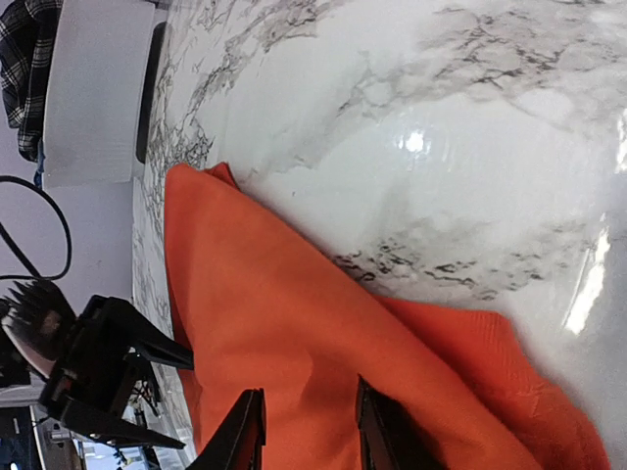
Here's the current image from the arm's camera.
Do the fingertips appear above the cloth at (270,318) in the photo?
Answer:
No
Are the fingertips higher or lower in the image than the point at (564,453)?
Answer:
Higher
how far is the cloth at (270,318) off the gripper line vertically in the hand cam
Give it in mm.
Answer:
Up by 1 millimetre
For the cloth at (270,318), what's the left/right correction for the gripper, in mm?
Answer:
Left by 14 millimetres
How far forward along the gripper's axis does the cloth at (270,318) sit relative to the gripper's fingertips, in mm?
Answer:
Approx. 40 millimetres
